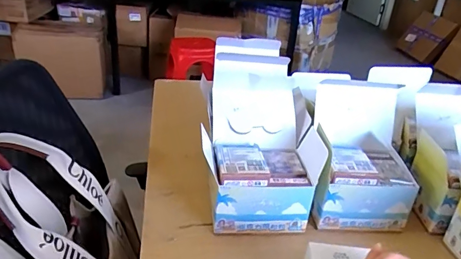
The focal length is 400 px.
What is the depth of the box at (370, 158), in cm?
62.8
